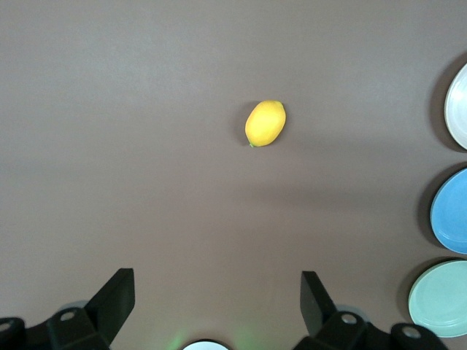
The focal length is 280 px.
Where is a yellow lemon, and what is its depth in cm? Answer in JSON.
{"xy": [266, 119], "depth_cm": 48.7}
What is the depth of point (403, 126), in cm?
54.4
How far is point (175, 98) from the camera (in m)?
0.532
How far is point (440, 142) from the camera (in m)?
0.552
